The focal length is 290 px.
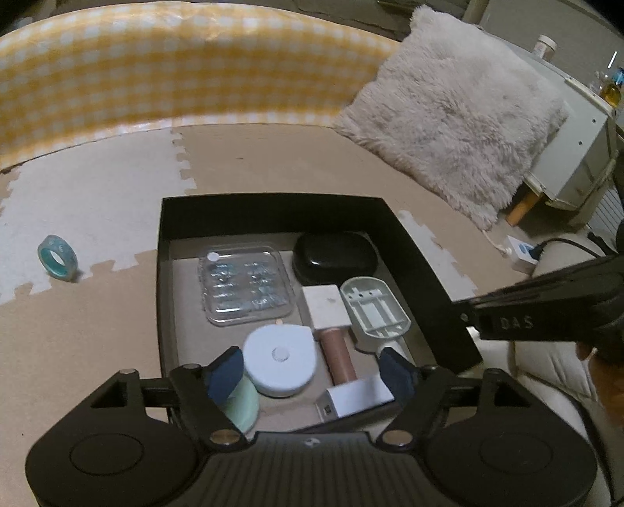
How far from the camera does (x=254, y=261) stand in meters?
0.259

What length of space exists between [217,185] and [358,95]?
366 mm

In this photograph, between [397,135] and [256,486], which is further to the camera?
[397,135]

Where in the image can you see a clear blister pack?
(245, 289)

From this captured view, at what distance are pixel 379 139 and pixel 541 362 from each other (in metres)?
0.444

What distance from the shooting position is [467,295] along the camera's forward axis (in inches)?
12.77

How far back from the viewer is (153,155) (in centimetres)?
33.8

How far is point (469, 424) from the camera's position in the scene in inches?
2.34

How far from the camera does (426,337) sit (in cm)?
22.6

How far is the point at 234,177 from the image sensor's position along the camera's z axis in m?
0.345

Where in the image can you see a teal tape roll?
[58, 257]

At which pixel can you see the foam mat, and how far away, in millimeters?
[97, 202], 259 millimeters

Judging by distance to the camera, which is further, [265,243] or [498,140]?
[498,140]

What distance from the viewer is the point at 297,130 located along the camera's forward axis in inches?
19.13

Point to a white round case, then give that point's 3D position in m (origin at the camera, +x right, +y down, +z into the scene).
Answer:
(280, 357), at (-0.020, 0.050, 0.194)

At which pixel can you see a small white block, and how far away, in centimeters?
(358, 397), 16.9 centimeters

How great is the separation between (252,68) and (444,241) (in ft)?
1.322

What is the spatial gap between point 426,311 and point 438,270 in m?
0.134

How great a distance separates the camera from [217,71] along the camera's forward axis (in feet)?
1.132

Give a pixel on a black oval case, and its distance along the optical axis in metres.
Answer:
(335, 257), 0.251 metres

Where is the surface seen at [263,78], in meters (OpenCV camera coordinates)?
(-0.079, -0.342, 0.394)

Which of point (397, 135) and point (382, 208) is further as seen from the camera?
point (397, 135)

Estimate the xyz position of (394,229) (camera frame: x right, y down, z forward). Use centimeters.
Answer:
(7.5, -4.9, 25.2)
